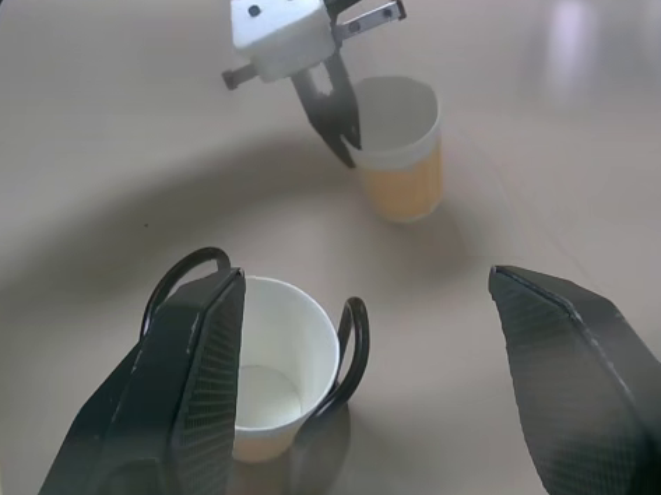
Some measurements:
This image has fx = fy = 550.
The cup at <400, 148> is how far from the spot at <401, 424>? (in cm) Just the number.

16.3

What distance separates the cup at <400, 148> from the camera? (in cm) Just the number.

33.6

Tell me the distance from the camera to the spot at <618, 339>. (in cm) Just the number.

7.1

How long would a straight line from the spot at <59, 294> to the spot at <397, 146> be? (in cm) Just the number.

24.0

Estimate depth: the spot at <336, 230>. (in cm) Just the number.

39.7

Estimate depth: the spot at <287, 227>. (in cm) Just the number.

39.4

